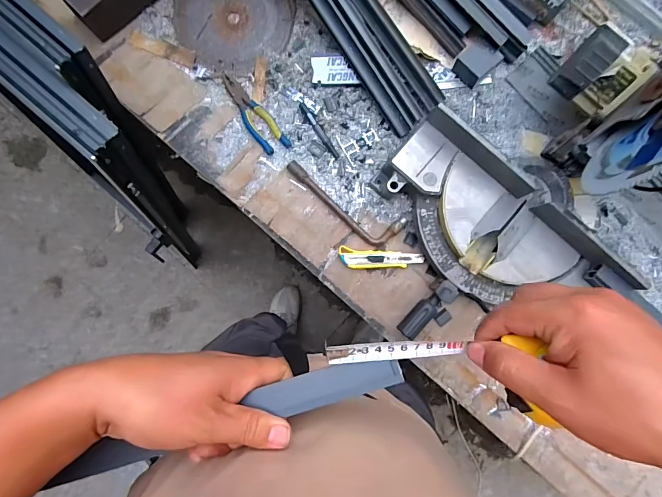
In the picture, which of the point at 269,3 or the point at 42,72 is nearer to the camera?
the point at 42,72

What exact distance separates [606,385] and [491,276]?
1.600 feet

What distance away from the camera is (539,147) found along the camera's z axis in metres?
0.71

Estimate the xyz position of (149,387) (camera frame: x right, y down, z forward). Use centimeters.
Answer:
(-13.0, 9.9, 26.7)

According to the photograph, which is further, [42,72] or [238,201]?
[238,201]

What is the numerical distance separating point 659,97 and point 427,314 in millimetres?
455

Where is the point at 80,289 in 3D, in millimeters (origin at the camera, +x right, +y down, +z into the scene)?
(-914, 151, 1368)

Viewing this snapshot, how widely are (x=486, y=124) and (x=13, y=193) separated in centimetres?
159.6

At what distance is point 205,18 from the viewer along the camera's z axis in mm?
783

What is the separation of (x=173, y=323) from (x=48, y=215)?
0.61 m

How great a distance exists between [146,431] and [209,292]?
1.19 m

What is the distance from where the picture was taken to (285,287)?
1.41 metres

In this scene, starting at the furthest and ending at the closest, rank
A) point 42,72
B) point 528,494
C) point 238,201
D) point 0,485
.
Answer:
1. point 528,494
2. point 238,201
3. point 42,72
4. point 0,485

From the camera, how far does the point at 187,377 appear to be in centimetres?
27.5

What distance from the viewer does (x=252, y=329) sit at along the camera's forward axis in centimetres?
78.4

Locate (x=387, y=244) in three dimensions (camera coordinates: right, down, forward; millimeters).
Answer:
(114, -7, 763)

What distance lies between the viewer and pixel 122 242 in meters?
1.40

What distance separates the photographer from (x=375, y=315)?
0.74 meters

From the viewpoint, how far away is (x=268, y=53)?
2.585 ft

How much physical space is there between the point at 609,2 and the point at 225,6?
80.6 cm

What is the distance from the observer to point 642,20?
800mm

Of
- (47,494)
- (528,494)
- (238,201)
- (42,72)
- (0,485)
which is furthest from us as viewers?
(528,494)

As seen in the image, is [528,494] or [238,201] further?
[528,494]
